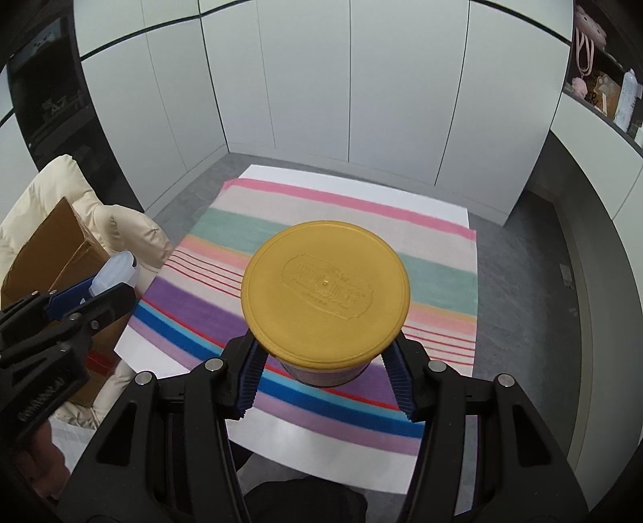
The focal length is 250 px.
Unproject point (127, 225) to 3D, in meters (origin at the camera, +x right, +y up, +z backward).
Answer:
(-0.416, 0.059, -0.406)

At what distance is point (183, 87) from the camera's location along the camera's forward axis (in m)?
1.00

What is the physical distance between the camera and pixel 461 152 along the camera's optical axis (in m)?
0.92

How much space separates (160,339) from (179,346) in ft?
0.14

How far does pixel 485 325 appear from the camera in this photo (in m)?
0.77

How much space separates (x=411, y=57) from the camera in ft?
2.32

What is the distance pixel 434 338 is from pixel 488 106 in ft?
3.15

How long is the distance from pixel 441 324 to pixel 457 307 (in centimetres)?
4.4

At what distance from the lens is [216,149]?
1.46 metres

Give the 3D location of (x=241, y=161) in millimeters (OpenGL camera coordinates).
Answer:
(-533, 601, -1485)

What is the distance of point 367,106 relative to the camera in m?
0.97

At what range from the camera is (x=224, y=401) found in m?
0.06

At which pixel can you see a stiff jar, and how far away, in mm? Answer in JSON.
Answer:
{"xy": [326, 298], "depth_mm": 77}

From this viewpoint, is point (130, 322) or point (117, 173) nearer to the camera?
point (130, 322)

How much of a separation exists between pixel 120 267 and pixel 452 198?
4.313ft

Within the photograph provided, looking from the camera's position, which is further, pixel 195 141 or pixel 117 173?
pixel 195 141

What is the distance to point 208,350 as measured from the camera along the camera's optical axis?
1.031 feet
